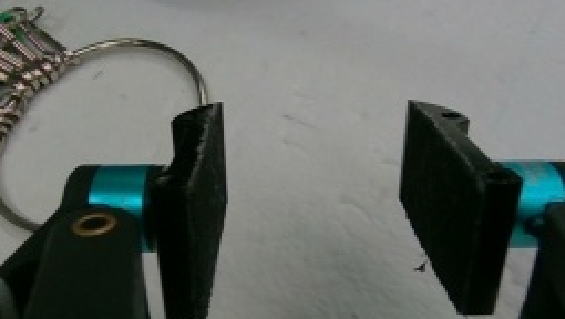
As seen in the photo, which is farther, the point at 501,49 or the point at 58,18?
the point at 58,18

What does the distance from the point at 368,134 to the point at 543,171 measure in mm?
78

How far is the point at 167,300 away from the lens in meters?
0.08

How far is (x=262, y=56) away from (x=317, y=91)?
3.0 centimetres

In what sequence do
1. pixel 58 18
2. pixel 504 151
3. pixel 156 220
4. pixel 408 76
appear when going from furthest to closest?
1. pixel 58 18
2. pixel 408 76
3. pixel 504 151
4. pixel 156 220

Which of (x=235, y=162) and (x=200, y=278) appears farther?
(x=235, y=162)

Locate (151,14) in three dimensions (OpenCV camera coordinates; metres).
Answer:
(-0.058, -0.064, 0.214)

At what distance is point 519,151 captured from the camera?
0.15 meters

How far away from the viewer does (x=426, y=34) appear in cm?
18.2

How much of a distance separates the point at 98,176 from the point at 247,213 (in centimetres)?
6.9

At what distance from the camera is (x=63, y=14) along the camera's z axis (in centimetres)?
22.4

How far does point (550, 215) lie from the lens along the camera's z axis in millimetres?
74

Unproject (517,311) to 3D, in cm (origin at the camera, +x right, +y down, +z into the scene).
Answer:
(5.9, 3.8, 12.1)

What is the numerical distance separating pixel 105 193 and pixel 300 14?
0.14m

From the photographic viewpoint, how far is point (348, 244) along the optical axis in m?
0.14

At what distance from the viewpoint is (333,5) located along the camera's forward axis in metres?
0.20

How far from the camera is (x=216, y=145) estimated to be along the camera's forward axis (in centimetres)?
10.2

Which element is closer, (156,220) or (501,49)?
(156,220)

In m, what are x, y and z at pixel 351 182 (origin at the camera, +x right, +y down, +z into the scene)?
(0.021, 0.007, 0.150)

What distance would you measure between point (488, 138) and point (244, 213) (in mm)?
80

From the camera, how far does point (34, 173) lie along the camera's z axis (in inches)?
6.73

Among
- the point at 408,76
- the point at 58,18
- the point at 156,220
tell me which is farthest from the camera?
the point at 58,18

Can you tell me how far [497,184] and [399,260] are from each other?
2.51 inches
